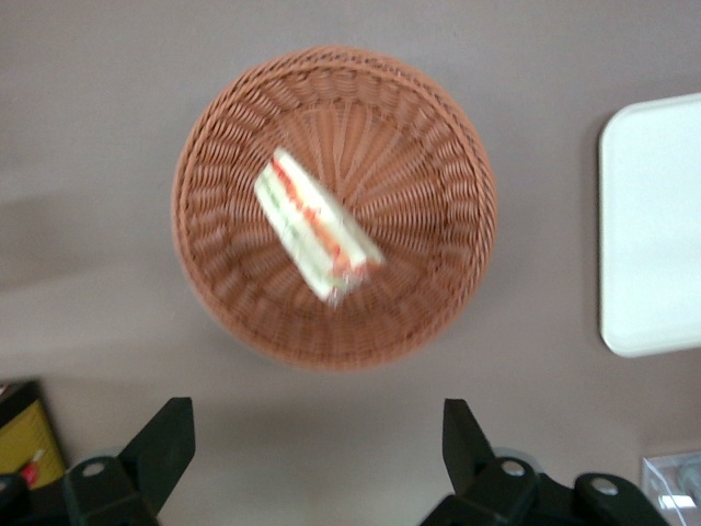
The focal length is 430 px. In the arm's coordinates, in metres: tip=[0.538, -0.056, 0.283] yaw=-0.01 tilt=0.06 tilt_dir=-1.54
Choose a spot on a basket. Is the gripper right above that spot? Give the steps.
Basket: pixel (422, 197)
Spot straight below the gripper: (335, 290)
Gap right in the picture ≈ 0.082 m
Gap up in the picture ≈ 0.062 m
Picture right, in the arm's axes = (cos(yaw), sin(yaw)) = (cos(-0.01), sin(-0.01)) = (1.000, -0.010)
Picture up, in the arm's axes = (-sin(yaw), cos(yaw)) = (0.010, 1.000)
Move = gap right × picture right + gap up × picture up = 0.082 × (1.000, -0.010) + 0.062 × (0.010, 1.000) = (0.083, 0.061) m
Goal = tip + move = (0.538, -0.056) + (0.083, 0.061) = (0.621, 0.005) m
Distance to move = √(0.083² + 0.061²) = 0.103 m
Lined up (within 0.02 m)? 0.103 ≥ 0.02, so no
